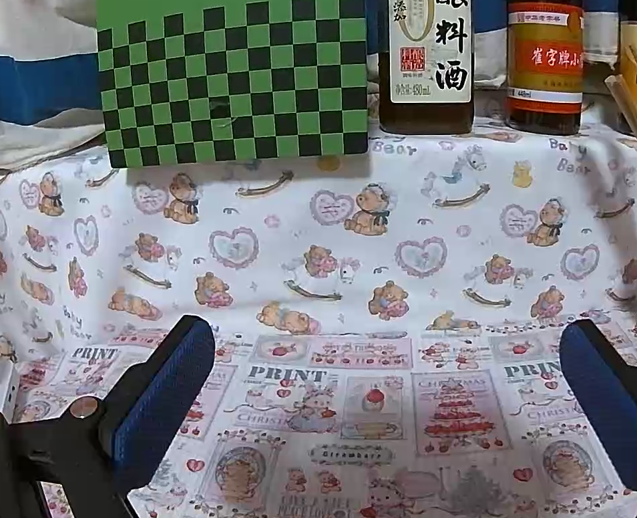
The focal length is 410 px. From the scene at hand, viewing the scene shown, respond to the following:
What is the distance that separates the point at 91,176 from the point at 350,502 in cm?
27.8

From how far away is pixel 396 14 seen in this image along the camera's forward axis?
239mm

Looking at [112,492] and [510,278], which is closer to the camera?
[112,492]

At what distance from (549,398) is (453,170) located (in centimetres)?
16.4

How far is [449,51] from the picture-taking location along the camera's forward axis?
0.244m

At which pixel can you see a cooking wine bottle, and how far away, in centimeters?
(430,9), 23.2 centimeters

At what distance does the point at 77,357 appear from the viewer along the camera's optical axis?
0.310 metres

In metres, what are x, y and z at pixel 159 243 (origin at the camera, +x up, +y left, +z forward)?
(0.008, 0.120, 0.295)

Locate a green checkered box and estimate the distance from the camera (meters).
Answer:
[233, 69], 0.215 meters

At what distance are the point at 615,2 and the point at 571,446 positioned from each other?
34.3 centimetres

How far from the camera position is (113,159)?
24.8 centimetres

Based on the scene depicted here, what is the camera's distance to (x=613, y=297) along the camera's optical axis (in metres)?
0.289

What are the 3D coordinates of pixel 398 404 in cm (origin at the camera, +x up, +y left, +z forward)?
(-9.2, -4.7, 24.2)

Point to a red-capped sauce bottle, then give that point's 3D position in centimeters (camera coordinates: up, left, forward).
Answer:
[542,21], at (16.9, -15.8, 22.6)

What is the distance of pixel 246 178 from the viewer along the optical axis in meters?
0.266

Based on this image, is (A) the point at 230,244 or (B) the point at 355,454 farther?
(A) the point at 230,244

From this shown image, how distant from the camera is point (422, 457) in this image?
202 mm

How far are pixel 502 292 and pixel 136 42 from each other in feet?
1.023

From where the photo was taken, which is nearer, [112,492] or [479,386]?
[112,492]

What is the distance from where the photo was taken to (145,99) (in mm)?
226
